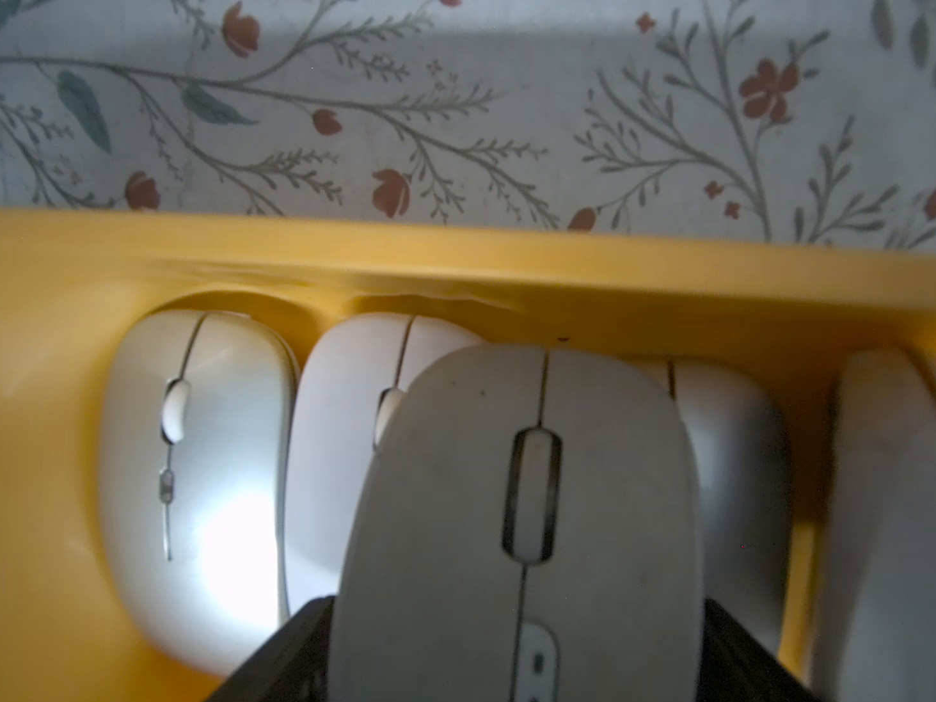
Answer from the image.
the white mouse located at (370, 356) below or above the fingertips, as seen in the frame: above
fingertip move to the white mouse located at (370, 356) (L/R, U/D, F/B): left: 4 centimeters / up: 4 centimeters / forward: 3 centimeters
